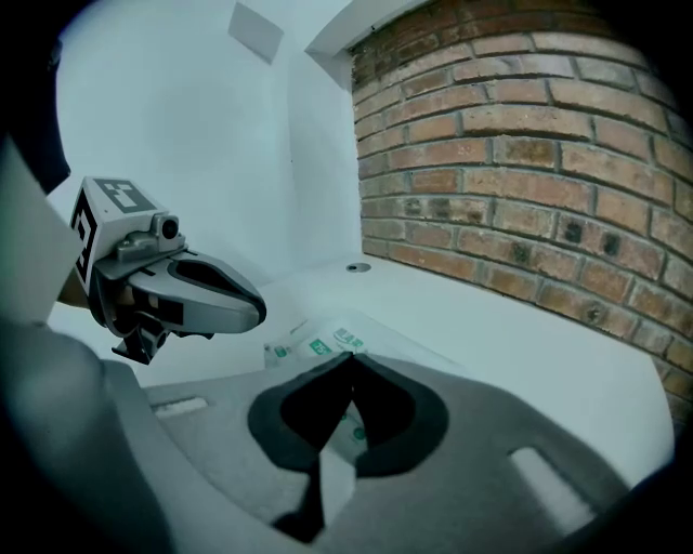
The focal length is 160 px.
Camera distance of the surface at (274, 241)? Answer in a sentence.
The range from the camera to the surface at (274, 241) is 404 mm.
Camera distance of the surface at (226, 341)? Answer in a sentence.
The range from the camera to the surface at (226, 341) is 220 mm.
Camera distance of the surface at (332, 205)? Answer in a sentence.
The range from the camera to the surface at (332, 205) is 456 mm.
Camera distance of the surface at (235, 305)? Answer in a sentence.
The range from the camera to the surface at (235, 305) is 105 mm.
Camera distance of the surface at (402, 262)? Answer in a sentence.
The range from the camera to the surface at (402, 262) is 443 mm.
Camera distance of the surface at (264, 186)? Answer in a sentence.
The range from the camera to the surface at (264, 186) is 349 mm.
